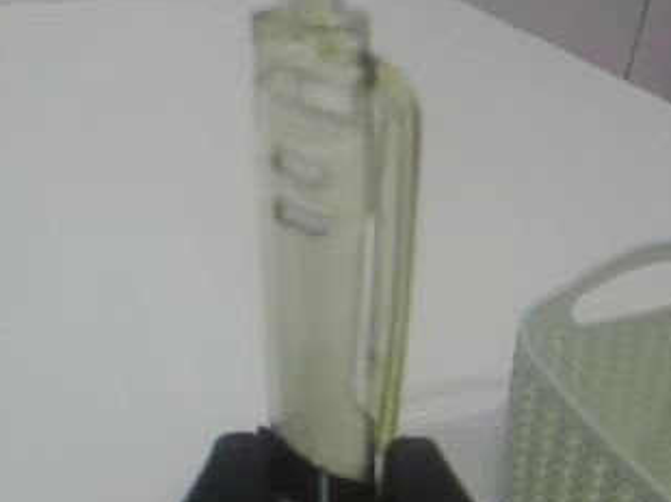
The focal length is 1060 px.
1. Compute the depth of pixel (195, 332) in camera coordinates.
17.8 in or so.
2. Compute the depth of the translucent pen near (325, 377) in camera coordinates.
4.1 in or so.
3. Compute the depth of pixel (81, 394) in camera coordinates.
16.1 in or so.
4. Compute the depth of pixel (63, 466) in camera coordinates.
14.7 in or so.
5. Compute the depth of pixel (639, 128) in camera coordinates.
28.1 in or so.
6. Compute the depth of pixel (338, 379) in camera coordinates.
4.1 in or so.
